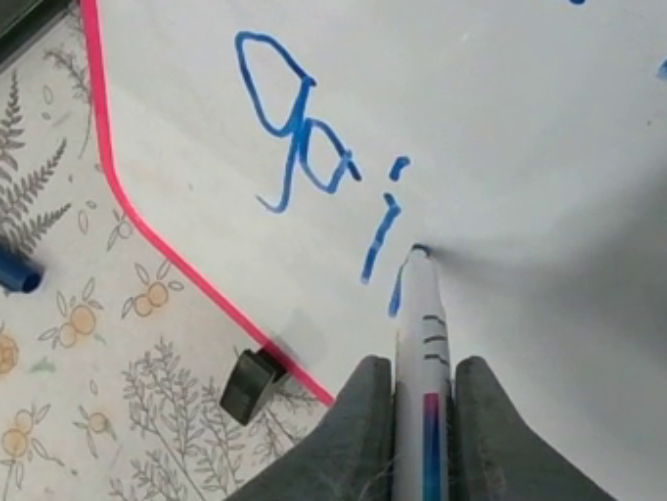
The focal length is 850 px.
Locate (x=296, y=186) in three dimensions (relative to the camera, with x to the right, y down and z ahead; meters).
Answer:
(-0.009, -0.017, 0.226)

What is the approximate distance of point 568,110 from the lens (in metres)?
0.15

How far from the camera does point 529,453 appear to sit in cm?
9.8

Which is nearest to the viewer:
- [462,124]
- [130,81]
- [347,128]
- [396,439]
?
[396,439]

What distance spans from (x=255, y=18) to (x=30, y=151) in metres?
0.22

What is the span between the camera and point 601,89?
0.14 metres

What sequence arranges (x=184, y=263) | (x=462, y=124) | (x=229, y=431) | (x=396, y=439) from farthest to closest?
(x=229, y=431) → (x=184, y=263) → (x=462, y=124) → (x=396, y=439)

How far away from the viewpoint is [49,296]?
0.37 m

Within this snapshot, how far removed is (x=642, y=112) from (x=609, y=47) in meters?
0.01

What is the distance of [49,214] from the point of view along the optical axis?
37.6 centimetres

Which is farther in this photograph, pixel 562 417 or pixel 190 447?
pixel 190 447

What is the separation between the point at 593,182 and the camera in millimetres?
151

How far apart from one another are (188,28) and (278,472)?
153 millimetres

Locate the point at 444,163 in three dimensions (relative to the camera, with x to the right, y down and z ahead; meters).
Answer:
(0.024, -0.018, 0.178)

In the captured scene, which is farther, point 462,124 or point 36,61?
point 36,61

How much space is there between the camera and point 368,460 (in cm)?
9.8

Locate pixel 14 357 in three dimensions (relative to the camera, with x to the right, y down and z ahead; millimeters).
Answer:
(-134, 46, 376)

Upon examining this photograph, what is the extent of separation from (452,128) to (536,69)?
2.7cm

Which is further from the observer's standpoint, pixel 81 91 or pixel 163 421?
pixel 81 91

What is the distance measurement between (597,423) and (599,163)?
70mm

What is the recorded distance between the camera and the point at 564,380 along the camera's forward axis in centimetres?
18.9

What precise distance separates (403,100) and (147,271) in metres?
0.20

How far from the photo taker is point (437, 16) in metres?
0.16
